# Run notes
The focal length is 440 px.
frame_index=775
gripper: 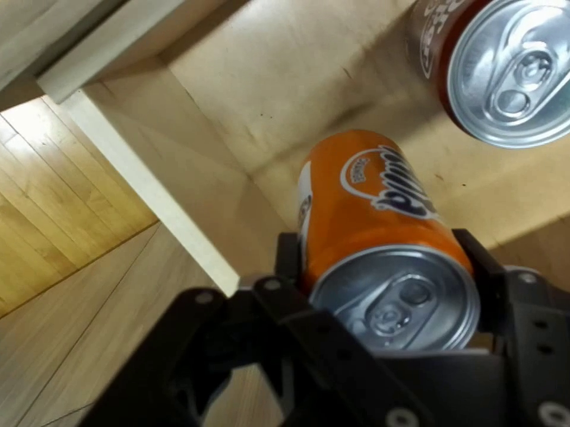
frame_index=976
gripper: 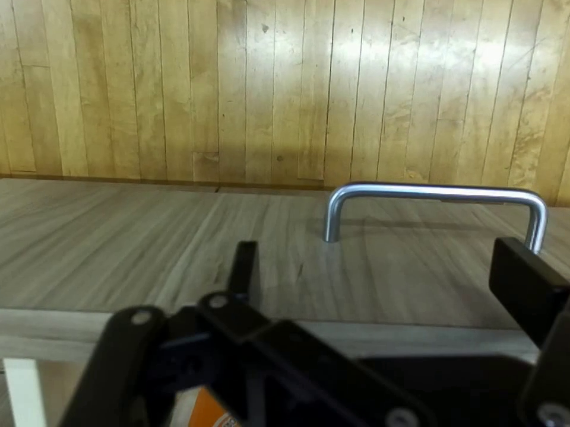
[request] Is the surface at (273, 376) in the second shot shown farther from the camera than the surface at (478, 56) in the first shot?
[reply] no
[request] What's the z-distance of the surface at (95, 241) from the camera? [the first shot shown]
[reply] 1.241 m
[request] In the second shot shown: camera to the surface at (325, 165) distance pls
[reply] 0.921 m
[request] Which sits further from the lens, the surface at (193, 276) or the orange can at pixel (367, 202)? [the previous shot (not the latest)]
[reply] the surface at (193, 276)
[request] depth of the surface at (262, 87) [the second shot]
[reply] 0.884 m
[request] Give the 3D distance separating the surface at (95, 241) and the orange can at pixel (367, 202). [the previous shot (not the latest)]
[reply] 1.237 m
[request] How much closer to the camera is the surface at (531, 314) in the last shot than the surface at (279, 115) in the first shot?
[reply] 0.134 m
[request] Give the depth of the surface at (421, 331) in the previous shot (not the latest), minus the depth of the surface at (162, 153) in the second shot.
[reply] -0.797 m
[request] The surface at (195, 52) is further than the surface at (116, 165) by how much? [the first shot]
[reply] 0.062 m
